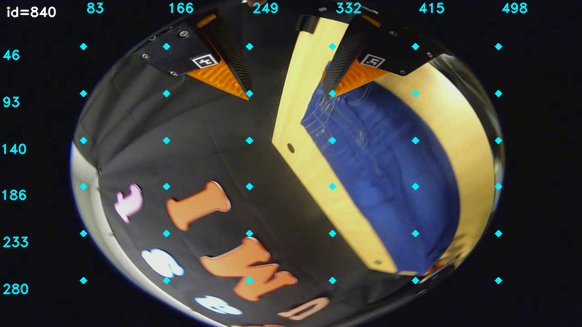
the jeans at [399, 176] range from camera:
9.3 in
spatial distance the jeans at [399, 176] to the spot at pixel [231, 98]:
31.4 in
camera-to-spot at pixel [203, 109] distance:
24.2 in
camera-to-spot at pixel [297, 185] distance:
24.5 in
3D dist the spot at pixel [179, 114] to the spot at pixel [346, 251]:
44.4 in
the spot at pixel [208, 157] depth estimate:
22.8 in
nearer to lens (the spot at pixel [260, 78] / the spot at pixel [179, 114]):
The spot at pixel [179, 114]
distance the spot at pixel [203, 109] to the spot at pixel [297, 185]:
25.1 in
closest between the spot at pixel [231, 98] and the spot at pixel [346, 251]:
The spot at pixel [346, 251]
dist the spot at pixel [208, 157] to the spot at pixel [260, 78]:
21.5 in
